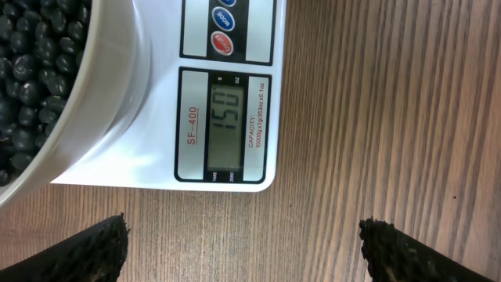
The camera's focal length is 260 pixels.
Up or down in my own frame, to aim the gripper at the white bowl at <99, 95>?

Move the gripper up.

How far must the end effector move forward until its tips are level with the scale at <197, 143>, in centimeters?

Something like 6.6 centimeters.

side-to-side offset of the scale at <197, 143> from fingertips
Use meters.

Just about 0.032 meters to the left.

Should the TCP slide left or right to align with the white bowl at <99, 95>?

Looks like left.

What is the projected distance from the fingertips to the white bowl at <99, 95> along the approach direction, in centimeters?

Close to 1.0 centimeters.

